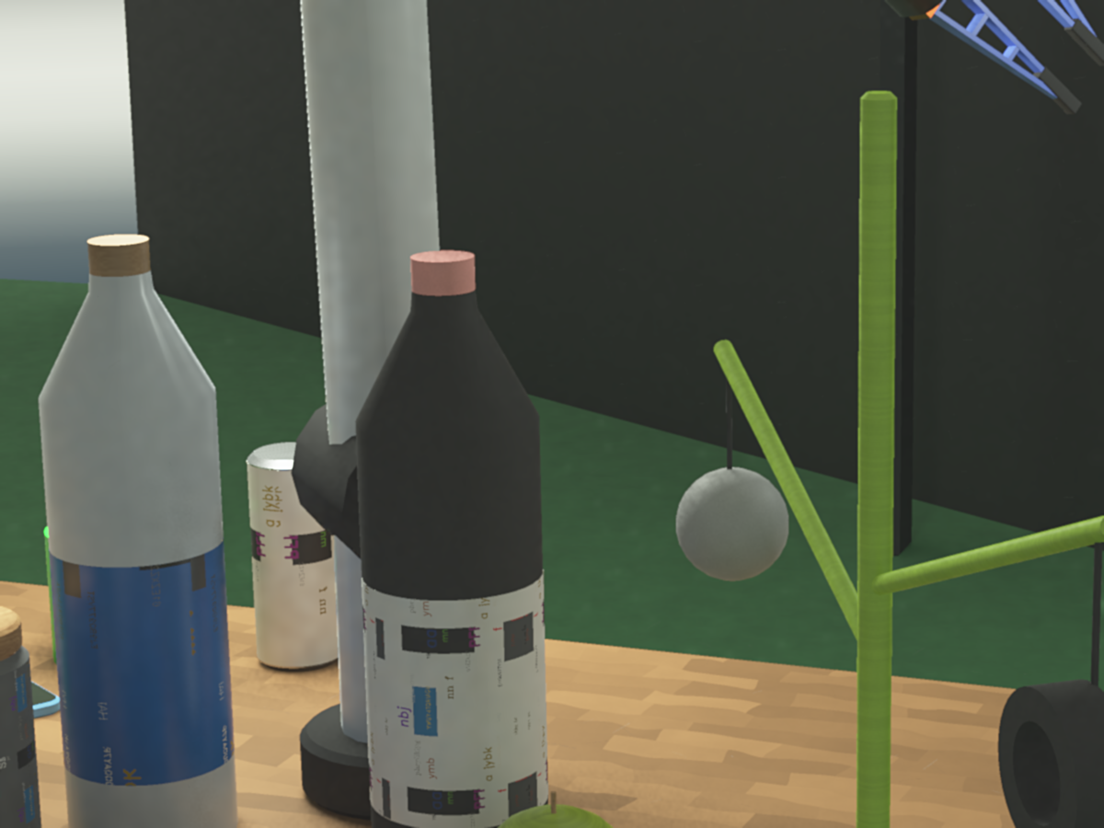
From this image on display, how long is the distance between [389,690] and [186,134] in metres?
5.10

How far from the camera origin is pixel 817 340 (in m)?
4.62

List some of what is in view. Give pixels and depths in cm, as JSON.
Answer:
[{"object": "bottle", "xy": [137, 561], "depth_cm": 129.7}]

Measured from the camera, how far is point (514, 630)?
1.25 meters

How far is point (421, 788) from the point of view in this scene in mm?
1258

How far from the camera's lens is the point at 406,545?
123.1cm

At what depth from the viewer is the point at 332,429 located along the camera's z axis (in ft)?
4.47

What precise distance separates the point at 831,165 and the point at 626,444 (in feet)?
2.32

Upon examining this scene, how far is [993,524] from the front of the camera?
170.46 inches

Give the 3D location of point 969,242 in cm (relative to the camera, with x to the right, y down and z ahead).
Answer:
(68.2, -28.0, 429.3)

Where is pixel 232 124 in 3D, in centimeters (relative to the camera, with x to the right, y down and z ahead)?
(-73.7, -66.7, 605.8)

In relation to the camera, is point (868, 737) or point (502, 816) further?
point (502, 816)

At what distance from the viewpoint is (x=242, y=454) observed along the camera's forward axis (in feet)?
16.04

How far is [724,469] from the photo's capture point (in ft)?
3.67

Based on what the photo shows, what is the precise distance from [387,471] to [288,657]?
1.328 ft

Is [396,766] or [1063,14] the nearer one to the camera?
[396,766]

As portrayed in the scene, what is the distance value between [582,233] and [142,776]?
12.524 feet

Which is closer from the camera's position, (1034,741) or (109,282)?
(1034,741)
